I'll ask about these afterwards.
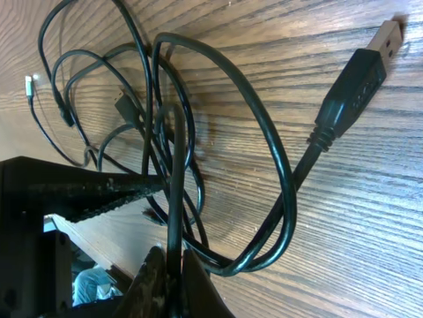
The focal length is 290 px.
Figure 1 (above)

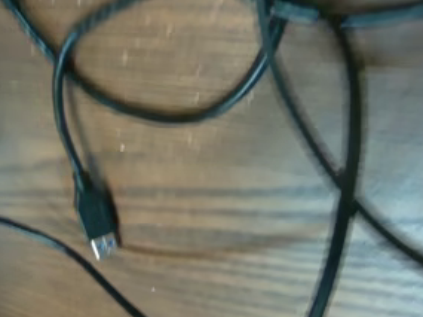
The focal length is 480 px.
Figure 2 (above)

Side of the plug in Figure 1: right.
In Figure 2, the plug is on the left.
